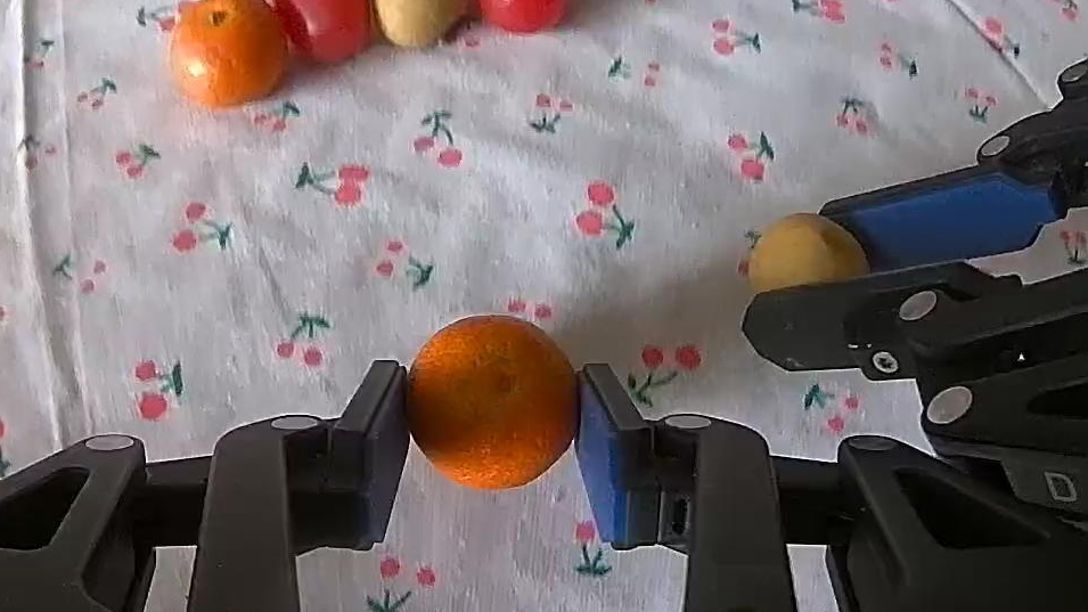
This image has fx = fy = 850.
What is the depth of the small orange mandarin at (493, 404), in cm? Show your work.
Physical size ≈ 3.1 cm
Opposite edges: (493, 316), (493, 490)
Size in pixels = 490 - 316 = 174 px
Distance from the camera = focal length × physical size / size in pixels = 850 × 3.1 / 174 = 15.1 cm
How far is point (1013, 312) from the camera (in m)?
0.105
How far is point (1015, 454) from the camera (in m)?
0.086
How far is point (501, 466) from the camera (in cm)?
14.1
